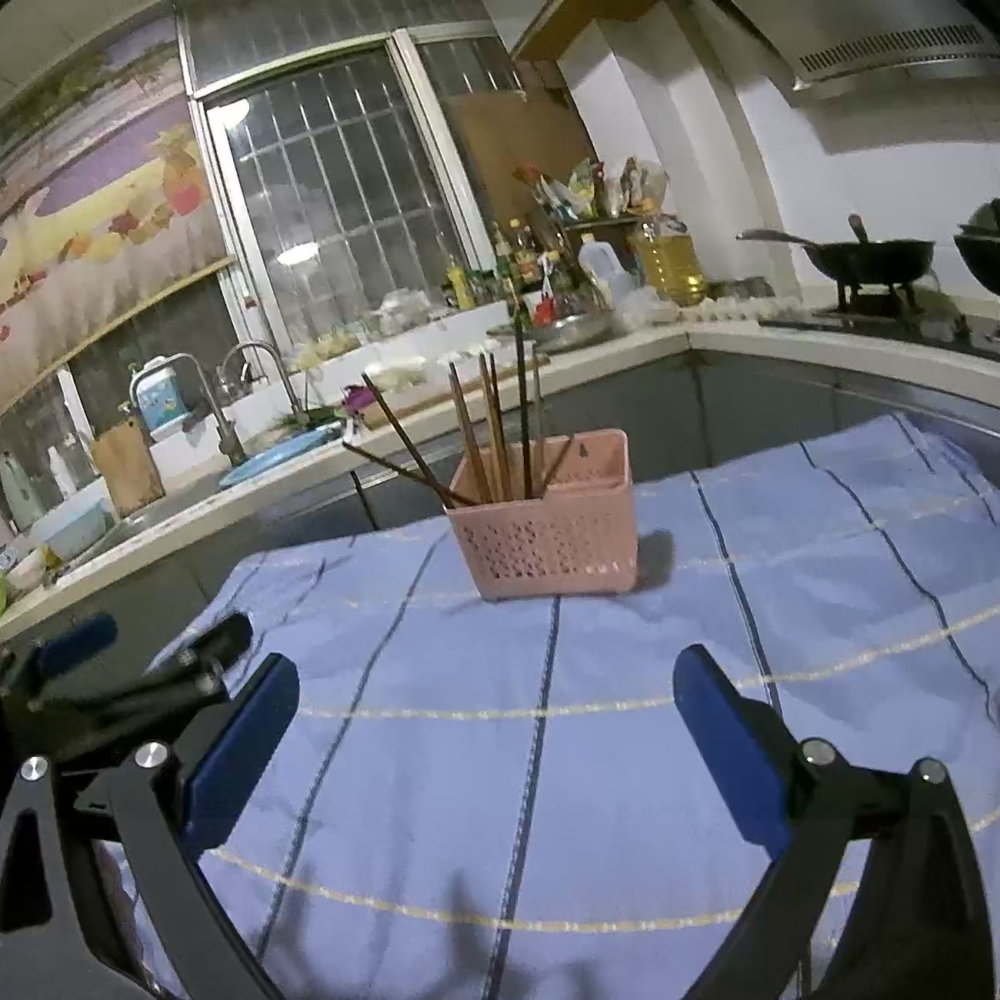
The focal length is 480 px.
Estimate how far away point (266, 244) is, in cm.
121.7
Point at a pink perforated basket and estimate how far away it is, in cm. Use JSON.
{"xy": [572, 539], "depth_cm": 39.9}
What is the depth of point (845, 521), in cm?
36.8
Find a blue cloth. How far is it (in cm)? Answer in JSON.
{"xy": [487, 803], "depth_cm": 27.1}
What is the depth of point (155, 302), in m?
1.052
